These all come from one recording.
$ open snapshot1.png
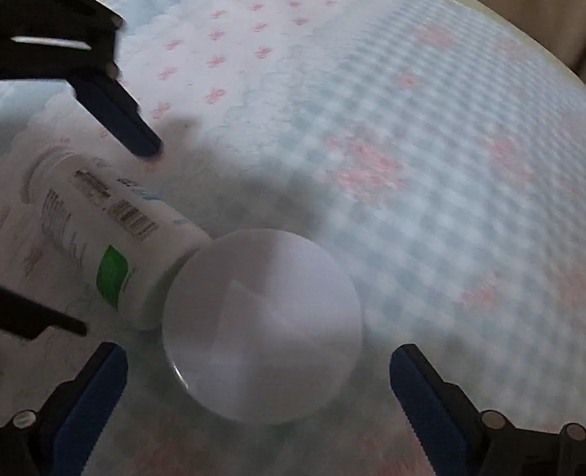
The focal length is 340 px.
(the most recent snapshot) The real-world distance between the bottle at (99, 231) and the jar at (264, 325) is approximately 7.1 cm.
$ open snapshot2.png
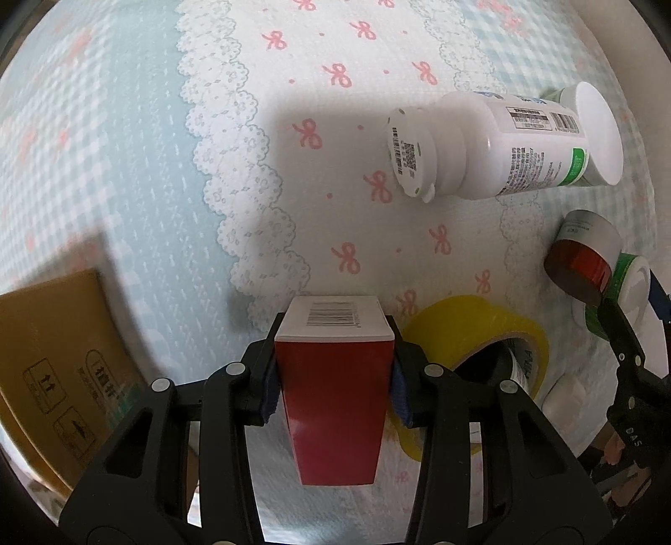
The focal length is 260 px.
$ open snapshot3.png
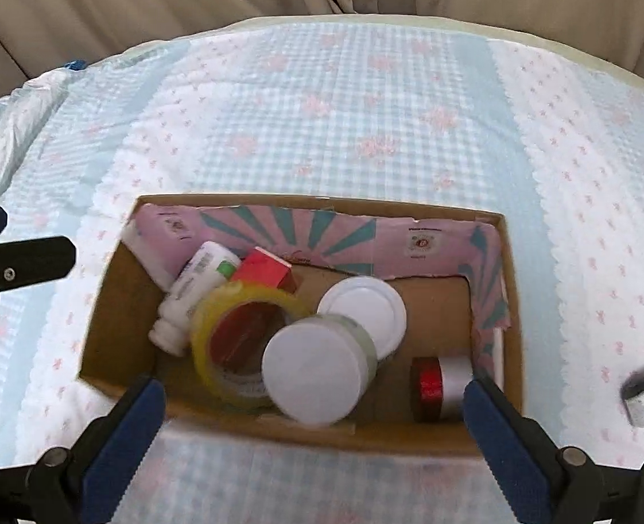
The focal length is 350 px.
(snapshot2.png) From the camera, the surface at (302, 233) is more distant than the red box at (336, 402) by 2.8 cm.
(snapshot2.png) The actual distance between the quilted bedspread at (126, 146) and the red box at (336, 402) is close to 17.4 cm.
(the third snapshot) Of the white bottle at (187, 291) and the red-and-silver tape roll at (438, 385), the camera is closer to the red-and-silver tape roll.
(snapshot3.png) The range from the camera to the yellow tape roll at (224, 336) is 24.7 cm.
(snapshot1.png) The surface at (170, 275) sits 11.2 cm from the camera.
